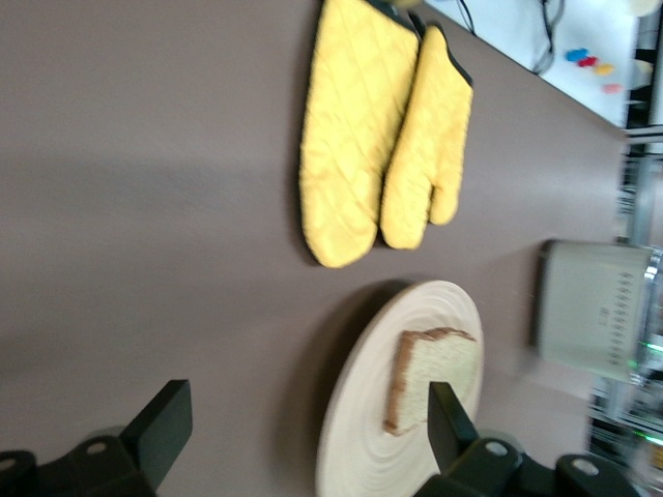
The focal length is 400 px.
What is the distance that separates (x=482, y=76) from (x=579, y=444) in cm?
128.8

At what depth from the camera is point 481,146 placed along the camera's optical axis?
568 mm

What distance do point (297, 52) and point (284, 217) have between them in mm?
133

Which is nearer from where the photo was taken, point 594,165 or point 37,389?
point 37,389

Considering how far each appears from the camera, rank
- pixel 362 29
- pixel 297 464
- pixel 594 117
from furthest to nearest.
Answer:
pixel 594 117 > pixel 297 464 > pixel 362 29

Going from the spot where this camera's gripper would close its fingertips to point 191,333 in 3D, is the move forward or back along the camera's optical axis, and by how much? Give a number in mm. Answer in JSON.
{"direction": "forward", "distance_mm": 117}

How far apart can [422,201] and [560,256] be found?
1.600 feet

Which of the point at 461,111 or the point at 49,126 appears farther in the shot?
the point at 461,111

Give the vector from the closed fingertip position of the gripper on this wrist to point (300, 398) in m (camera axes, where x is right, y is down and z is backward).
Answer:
(-0.021, 0.070, -0.201)

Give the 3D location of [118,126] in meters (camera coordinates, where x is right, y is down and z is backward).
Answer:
(-0.127, -0.074, -0.234)

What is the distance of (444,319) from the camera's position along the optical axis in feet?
1.541

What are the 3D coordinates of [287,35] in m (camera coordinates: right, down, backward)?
(-0.037, -0.169, -0.310)

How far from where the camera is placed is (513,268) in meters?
0.704

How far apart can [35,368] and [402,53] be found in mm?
376

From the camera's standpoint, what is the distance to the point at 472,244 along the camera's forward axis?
0.581 metres

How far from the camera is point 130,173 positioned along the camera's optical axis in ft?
0.790

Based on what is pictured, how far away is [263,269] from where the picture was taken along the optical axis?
0.320 metres

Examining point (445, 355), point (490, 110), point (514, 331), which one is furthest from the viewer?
point (514, 331)

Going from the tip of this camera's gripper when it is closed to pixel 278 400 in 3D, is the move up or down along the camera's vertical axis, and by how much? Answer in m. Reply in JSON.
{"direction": "down", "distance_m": 0.065}

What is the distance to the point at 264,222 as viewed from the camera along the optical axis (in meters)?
0.315

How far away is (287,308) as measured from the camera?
0.342m

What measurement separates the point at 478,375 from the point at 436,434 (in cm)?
43.3

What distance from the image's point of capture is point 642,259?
2.184ft

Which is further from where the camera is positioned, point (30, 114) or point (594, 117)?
point (594, 117)

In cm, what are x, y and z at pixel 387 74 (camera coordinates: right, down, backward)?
(4.9, -16.6, -37.0)

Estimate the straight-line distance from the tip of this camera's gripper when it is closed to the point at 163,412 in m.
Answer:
0.059

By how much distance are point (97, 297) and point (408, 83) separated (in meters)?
0.330
